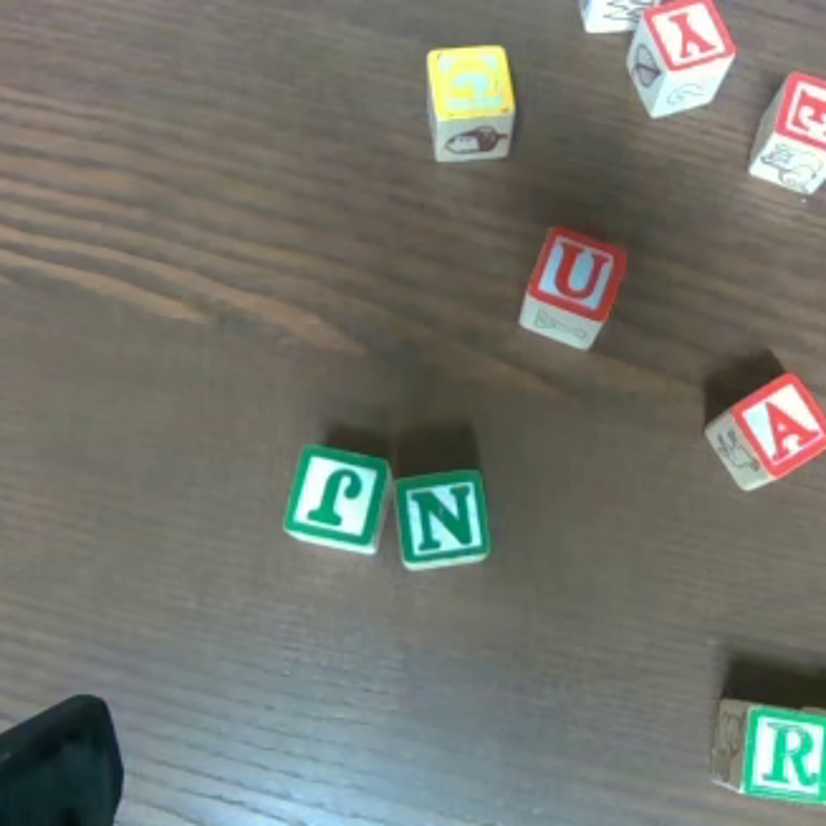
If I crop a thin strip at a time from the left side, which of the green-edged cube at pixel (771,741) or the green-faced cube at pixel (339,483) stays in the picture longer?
the green-edged cube
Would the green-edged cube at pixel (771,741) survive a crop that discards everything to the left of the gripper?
yes
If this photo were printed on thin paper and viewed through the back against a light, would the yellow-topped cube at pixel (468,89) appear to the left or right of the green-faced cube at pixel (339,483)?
left
